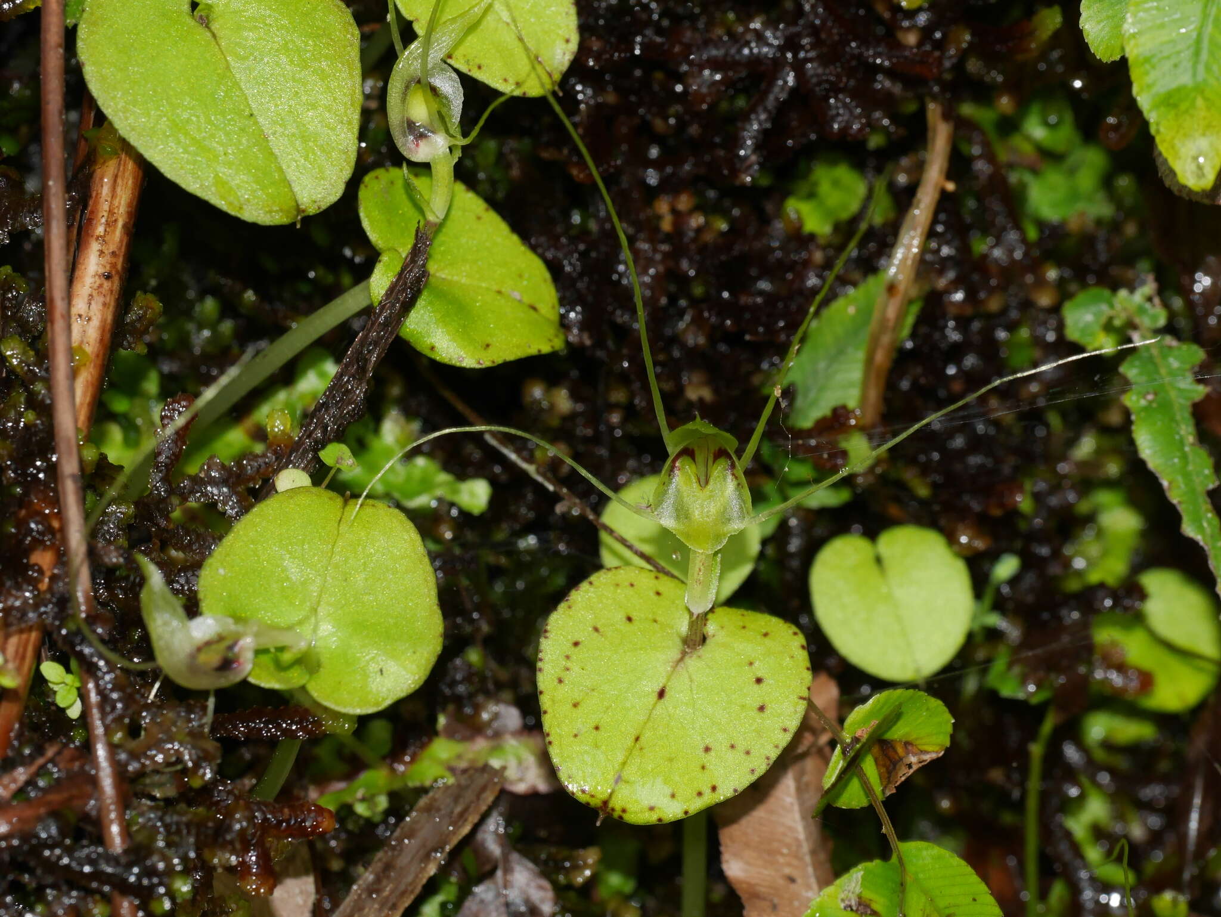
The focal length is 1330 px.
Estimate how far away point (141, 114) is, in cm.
9.5
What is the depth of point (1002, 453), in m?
0.131
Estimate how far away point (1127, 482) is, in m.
0.133
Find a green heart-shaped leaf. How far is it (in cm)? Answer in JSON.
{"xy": [665, 696], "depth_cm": 9.9}
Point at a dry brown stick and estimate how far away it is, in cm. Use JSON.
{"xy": [905, 265], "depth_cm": 12.6}
